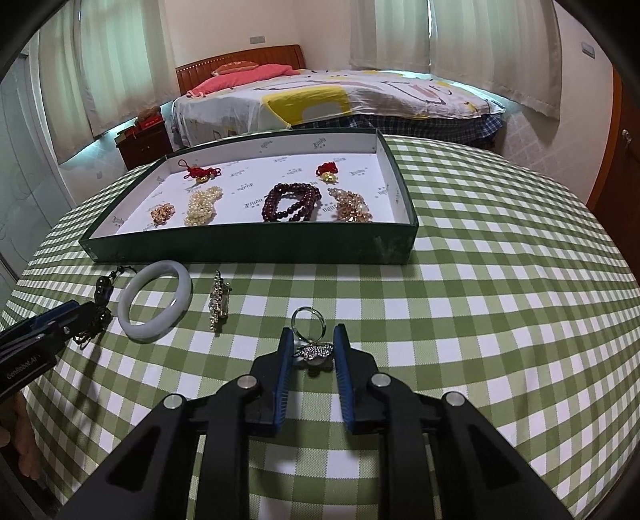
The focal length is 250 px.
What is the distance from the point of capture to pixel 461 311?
0.426ft

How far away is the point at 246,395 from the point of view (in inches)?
2.77

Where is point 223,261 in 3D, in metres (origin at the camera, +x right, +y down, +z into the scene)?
(-0.065, -0.010, 0.174)

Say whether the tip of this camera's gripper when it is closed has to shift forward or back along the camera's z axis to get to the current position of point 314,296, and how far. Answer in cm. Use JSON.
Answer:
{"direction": "forward", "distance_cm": 2.0}

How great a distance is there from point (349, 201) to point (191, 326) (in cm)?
14.7

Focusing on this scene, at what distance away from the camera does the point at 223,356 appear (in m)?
0.126

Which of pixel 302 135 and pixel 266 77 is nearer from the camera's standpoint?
pixel 302 135

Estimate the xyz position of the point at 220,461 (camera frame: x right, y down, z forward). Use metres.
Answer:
(-0.023, 0.046, 0.045)

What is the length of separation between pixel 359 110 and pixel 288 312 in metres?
0.582

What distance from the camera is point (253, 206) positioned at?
22.2 centimetres

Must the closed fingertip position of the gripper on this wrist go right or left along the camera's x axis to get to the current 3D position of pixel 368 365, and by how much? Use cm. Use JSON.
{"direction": "right", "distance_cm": 2.1}

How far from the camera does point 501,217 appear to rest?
18.9 cm

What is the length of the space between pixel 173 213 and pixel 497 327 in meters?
0.312

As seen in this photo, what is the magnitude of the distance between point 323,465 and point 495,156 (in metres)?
0.548

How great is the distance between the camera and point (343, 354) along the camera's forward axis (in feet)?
0.312

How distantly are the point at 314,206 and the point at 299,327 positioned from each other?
11.8 cm

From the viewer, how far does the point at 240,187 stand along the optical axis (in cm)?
25.5

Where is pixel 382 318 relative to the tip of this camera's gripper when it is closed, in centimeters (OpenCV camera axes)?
(3.9, -1.2, 0.5)

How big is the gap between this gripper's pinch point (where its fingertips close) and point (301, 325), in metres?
0.013

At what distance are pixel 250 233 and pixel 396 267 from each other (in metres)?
0.098

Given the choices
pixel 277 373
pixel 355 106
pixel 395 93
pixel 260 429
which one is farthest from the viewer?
pixel 395 93

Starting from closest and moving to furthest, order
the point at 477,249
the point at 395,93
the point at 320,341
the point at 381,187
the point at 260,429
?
the point at 260,429 → the point at 320,341 → the point at 477,249 → the point at 381,187 → the point at 395,93

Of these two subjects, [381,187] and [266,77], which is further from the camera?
[266,77]

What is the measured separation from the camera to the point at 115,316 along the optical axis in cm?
15.1

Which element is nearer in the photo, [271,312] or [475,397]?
[475,397]

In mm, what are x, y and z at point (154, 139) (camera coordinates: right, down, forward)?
(-1298, -1120, 1491)

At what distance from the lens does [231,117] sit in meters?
0.550
